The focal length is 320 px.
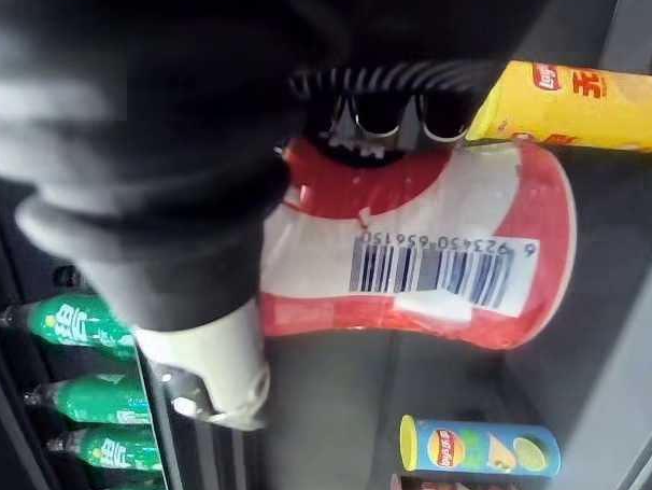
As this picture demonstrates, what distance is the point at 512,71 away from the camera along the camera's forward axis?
0.247 meters

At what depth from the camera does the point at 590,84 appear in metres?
0.248

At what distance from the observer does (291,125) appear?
0.059 metres

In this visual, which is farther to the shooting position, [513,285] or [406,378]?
[406,378]

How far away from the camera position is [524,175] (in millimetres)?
91

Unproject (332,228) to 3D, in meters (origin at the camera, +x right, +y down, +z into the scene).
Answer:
(0.002, -0.005, 0.093)

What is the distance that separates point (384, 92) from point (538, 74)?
0.233 m

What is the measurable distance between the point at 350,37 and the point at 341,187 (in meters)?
0.039

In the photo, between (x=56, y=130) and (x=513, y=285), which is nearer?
(x=56, y=130)

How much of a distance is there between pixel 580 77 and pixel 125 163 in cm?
32.5

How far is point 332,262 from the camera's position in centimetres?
9.4

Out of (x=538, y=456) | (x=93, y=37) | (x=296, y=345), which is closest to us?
(x=93, y=37)

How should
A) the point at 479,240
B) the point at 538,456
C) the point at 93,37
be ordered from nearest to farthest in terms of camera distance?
the point at 93,37 < the point at 479,240 < the point at 538,456

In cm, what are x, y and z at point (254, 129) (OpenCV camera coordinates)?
(-1.2, -1.9, 5.3)

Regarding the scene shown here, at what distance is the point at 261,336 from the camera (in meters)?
0.082

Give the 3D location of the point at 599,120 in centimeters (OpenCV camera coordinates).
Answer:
(21.1, -9.6, 25.1)

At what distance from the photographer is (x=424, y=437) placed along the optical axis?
38.3cm

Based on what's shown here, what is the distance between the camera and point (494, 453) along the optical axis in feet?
1.223

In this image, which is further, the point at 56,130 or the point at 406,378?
the point at 406,378

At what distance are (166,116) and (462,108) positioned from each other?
0.279 ft

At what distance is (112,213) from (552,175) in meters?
0.105

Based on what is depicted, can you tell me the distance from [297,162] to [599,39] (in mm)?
470

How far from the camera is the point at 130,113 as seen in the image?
4.2cm
